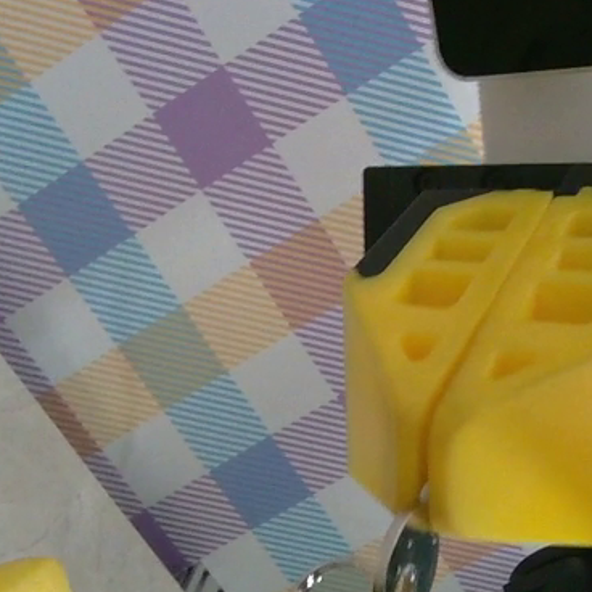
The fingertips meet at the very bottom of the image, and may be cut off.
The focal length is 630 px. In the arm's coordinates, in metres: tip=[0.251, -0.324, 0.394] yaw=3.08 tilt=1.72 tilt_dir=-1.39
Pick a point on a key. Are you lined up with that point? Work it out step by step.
Key: at (407, 562)
Spot straight below the gripper: (387, 590)
Gap right in the image ≈ -0.013 m, ignoring height (the point only appears right of the landing spot because of the viewpoint)
Gap up in the image ≈ -0.021 m, ignoring height (the point only appears above the landing spot because of the viewpoint)
Image right, in the arm's axes = (cos(yaw), sin(yaw)) = (cos(3.08), sin(3.08)) = (-0.998, 0.062)
Image up, in the arm's axes = (-sin(yaw), cos(yaw)) = (-0.062, -0.998)
Move = gap right · image right + gap up · image up = -0.013 · (-0.998, 0.062) + (-0.021) · (-0.062, -0.998) = (0.014, 0.020) m
New position = tip + move = (0.251, -0.324) + (0.014, 0.020) = (0.265, -0.304) m
Length of the move = √(0.014² + 0.020²) = 0.024 m
Lined up (within 0.02 m)? 0.024 ≥ 0.02, so no
